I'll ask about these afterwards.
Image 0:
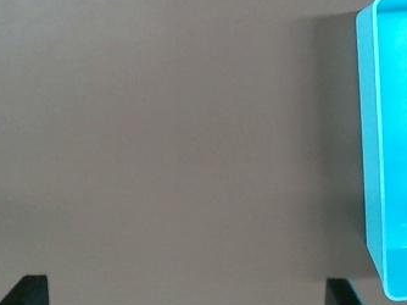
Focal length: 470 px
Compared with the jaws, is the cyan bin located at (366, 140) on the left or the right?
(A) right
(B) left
(A)
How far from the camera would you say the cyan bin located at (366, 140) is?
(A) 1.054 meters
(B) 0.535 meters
(B)
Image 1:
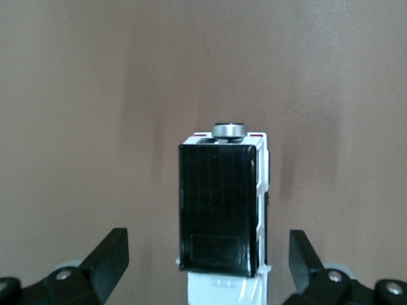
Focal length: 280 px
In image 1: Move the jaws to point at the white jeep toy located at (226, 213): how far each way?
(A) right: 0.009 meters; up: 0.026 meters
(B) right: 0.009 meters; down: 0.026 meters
(A)
